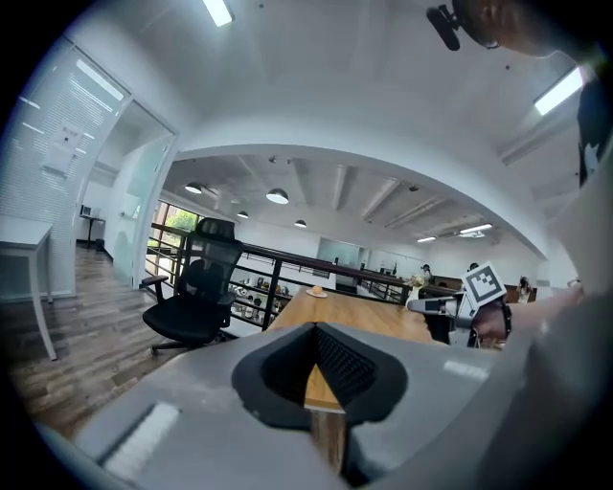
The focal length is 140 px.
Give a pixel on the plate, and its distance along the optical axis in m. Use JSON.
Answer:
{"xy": [313, 294], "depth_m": 0.973}

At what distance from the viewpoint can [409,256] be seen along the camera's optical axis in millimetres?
5948

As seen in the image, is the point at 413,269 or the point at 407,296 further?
the point at 413,269

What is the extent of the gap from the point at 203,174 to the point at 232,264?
5324 mm

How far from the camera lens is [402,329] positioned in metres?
0.634

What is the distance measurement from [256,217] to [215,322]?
22.058ft

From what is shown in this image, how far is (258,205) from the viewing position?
6.862m

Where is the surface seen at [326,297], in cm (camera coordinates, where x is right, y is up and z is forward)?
(12.6, -33.6, 98.7)

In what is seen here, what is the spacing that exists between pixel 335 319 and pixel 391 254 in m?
6.766

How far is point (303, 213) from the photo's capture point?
679.6 cm

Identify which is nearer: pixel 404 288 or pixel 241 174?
pixel 404 288

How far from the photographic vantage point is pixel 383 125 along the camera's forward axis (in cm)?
125.7

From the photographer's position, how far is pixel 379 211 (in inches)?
210.46

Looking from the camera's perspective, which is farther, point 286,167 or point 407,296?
point 286,167

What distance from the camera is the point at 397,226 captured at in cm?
577.4

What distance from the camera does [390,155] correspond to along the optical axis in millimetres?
1219

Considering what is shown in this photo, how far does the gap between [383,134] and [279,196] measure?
2.301 metres

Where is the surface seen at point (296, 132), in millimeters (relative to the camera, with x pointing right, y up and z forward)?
(-132, 1319, 1360)
